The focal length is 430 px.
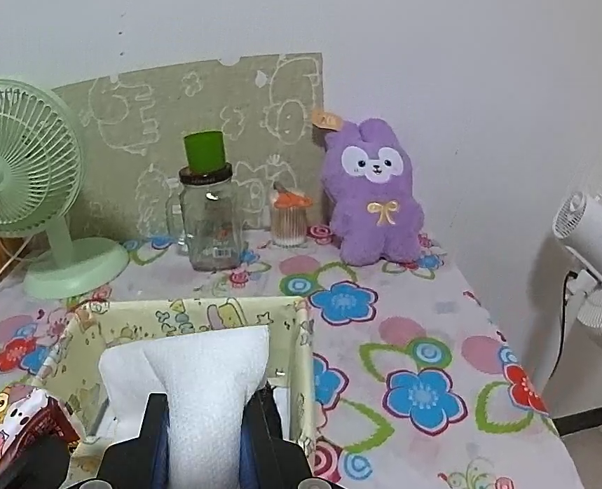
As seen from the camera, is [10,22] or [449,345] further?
[10,22]

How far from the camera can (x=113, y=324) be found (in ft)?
1.130

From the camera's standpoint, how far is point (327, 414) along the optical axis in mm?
357

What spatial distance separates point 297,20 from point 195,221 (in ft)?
1.131

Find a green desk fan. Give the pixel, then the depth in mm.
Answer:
(10, 183), 418 mm

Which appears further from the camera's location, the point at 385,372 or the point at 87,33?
the point at 87,33

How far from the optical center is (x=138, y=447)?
3.28 inches

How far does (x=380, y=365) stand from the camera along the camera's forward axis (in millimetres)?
416

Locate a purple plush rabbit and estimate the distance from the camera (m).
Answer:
(374, 204), 0.587 m

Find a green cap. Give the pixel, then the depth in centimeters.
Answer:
(207, 154), 53.8 centimeters

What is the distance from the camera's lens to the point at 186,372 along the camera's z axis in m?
0.111

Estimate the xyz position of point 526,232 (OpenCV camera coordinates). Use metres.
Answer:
(0.454, -0.037, 0.779)

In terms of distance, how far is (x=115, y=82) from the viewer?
600mm

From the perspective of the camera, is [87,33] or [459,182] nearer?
[87,33]

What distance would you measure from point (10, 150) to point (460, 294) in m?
0.571

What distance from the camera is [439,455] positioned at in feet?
1.022

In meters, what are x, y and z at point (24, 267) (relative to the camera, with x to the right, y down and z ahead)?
(-0.469, 0.029, 0.631)

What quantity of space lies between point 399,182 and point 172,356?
1.742 ft

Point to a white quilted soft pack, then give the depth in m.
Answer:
(199,373), 0.110 m

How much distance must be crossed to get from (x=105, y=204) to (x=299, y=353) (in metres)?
0.532

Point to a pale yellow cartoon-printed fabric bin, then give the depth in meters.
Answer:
(297, 338), 0.316 meters

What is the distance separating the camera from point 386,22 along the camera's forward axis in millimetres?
607
